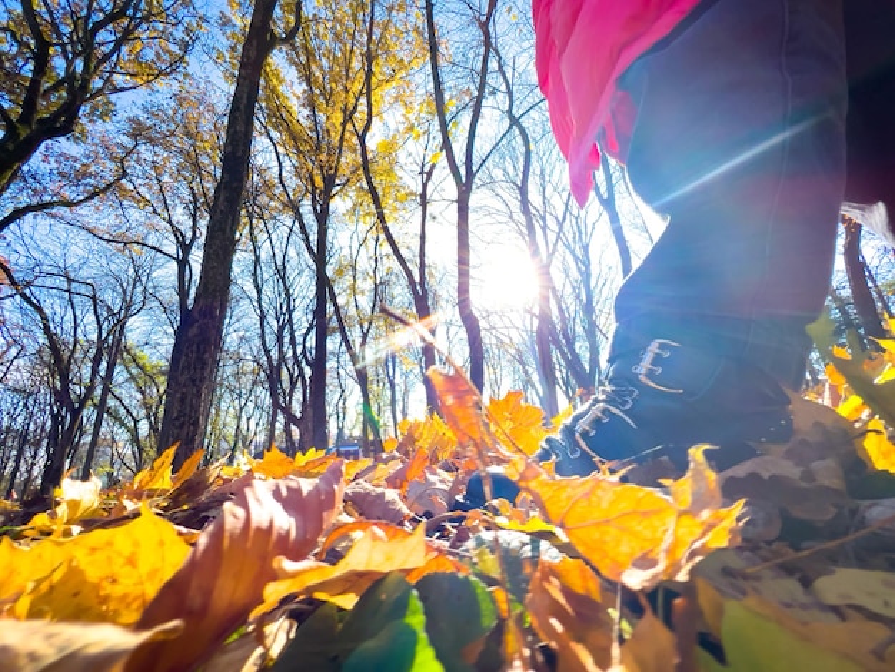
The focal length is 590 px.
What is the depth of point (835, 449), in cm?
50.4
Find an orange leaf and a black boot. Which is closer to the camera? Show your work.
Orange leaf: pixel (635, 522), depth ≈ 31.2 cm
Black boot: pixel (669, 411), depth ≈ 65.7 cm
Depths: 31.2 < 65.7
Closer to the camera: orange leaf
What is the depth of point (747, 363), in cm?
67.3
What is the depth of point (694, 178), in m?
0.81
